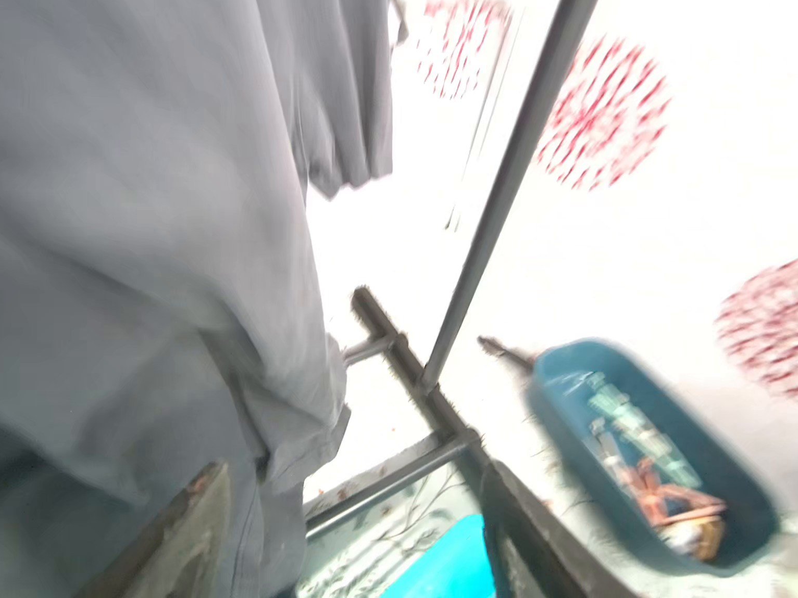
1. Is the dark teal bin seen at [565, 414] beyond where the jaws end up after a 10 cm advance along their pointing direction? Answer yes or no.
Yes.
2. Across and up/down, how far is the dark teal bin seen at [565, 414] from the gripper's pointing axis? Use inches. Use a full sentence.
Aligning the claw with the dark teal bin seen at [565, 414] in the end effector's frame takes 9.7 in right and 9.3 in down.
